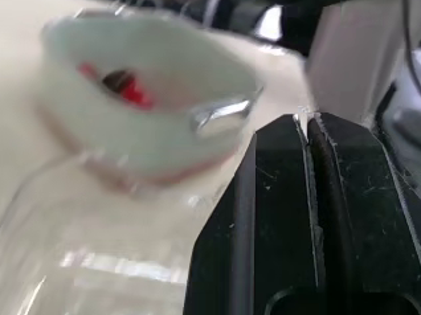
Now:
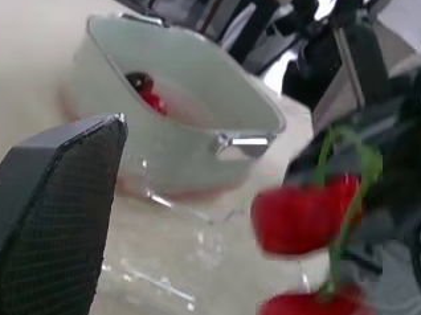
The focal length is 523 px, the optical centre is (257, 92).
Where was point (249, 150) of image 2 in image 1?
[235, 116]
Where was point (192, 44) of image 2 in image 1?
[157, 26]
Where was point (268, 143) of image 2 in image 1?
[248, 106]
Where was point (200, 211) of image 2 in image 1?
[200, 187]
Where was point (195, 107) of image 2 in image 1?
[176, 86]
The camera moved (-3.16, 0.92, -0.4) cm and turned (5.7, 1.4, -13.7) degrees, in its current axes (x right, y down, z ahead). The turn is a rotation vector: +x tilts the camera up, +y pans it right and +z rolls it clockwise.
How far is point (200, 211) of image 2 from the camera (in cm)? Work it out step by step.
Same point in image 1: (200, 187)
Lens distortion: small
Without the rotation = (200, 187) rotated by (-5.7, -1.4, 13.7) degrees = (158, 223)
Parallax in x = 158 - 200 = -42 px
Pixels from centre = 158 - 257 = -99 px
Depth = (focal length * move right - pixels from centre * move ahead) / parallax = (523 * (-3.16) - (-99) * (-0.4)) / (-42) = (-1652.68 - 39.6) / (-42) = -1692.28 / (-42) = 40.3 cm
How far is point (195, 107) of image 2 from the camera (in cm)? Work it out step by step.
Same point in image 1: (176, 86)
Lens distortion: small
Without the rotation = (176, 86) rotated by (-5.7, -1.4, 13.7) degrees = (160, 117)
Parallax in x = 160 - 195 = -35 px
Pixels from centre = 160 - 257 = -97 px
Depth = (focal length * move right - pixels from centre * move ahead) / parallax = (523 * (-3.16) - (-97) * (-0.4)) / (-35) = (-1652.68 - 38.8) / (-35) = -1691.48 / (-35) = 48.3 cm
